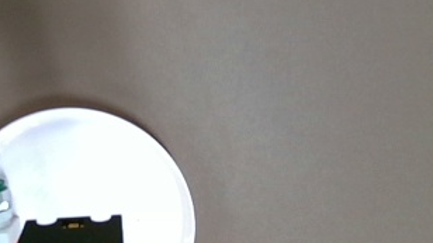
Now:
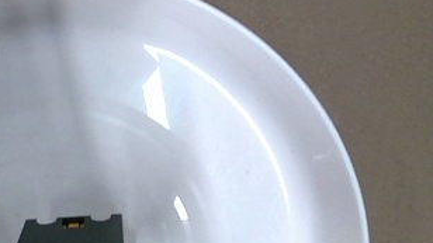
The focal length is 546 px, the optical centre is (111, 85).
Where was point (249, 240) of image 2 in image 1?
[152, 204]
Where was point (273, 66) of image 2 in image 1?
[148, 137]
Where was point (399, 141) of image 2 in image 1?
[214, 161]
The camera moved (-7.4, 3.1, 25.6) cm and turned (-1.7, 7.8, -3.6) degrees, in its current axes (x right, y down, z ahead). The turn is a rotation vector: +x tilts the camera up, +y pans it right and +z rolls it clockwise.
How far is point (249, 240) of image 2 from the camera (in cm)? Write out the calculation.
In image 1: (152, 204)
Lens distortion: small
Without the rotation = (152, 204) rotated by (1.7, -7.8, 3.6) degrees = (71, 187)
Disparity in x = 71 - 249 = -178 px
Pixels from centre = 71 - 111 = -40 px
Depth = (focal length × move right - pixels from centre × move ahead) / disparity = (546 × (-7.4) - (-40) × 25.6) / (-178) = (-4040.4 - (-1024)) / (-178) = -3016.4 / (-178) = 16.9 cm
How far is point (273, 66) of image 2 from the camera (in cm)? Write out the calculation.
In image 1: (148, 137)
Lens distortion: small
Without the rotation = (148, 137) rotated by (1.7, -7.8, 3.6) degrees = (71, 121)
Disparity in x = 71 - 273 = -202 px
Pixels from centre = 71 - 111 = -40 px
Depth = (focal length × move right - pixels from centre × move ahead) / disparity = (546 × (-7.4) - (-40) × 25.6) / (-202) = (-4040.4 - (-1024)) / (-202) = -3016.4 / (-202) = 14.9 cm
